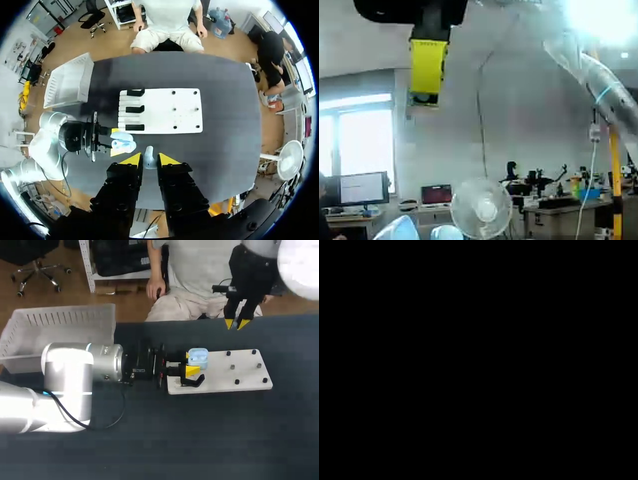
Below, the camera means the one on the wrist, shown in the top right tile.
[request] Tell which is farther away: point (375, 175) or point (441, 166). Tell me briefly.
[reply] Point (441, 166) is deeper.
[request] Depth to point (516, 30), please. Use meters. Tell me briefly.
[reply] Its depth is about 2.67 meters.
[request] Checking: how far is point (441, 166) from point (455, 51), in meters? Tell me briefly.
[reply] Roughly 1.40 meters in a straight line.
